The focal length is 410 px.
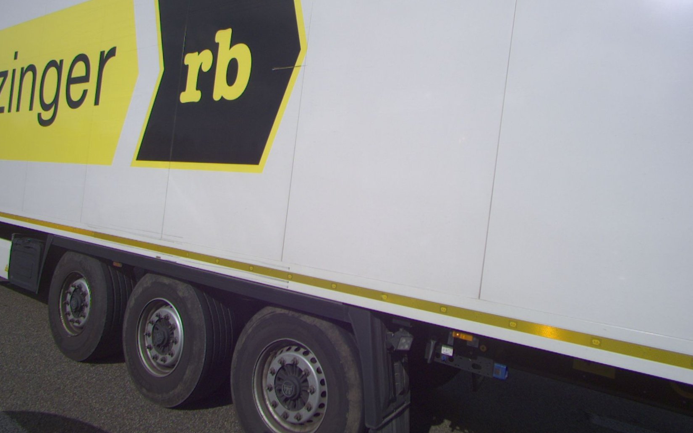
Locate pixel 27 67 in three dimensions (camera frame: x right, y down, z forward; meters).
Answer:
(-3.48, -1.56, 4.58)

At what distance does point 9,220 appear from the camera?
4.53 m

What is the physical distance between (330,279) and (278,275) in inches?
13.1

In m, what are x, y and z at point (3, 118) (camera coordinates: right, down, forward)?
(-3.94, -1.07, 4.79)

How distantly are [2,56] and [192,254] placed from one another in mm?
4046

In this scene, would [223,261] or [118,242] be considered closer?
[223,261]

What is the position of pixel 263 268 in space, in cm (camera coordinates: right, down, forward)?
(-51, 31, 255)

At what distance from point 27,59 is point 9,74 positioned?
34cm

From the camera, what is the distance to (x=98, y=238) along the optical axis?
3592 millimetres

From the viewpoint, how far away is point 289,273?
2.47m

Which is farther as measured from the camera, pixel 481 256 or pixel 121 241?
pixel 121 241

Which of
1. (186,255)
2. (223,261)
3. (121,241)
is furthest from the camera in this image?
(121,241)

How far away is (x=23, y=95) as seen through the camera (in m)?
4.59

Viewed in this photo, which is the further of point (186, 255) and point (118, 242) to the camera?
point (118, 242)

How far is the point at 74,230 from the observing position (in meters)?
3.86

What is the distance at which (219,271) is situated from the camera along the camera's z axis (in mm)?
3120

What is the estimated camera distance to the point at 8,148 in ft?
15.3

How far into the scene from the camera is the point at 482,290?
75.7 inches

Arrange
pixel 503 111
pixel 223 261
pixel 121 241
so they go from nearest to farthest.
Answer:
pixel 503 111, pixel 223 261, pixel 121 241

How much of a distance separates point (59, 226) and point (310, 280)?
9.73ft

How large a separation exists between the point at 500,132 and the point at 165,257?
2705mm

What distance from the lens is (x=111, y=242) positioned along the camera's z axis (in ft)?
11.4

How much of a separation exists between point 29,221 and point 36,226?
12 centimetres
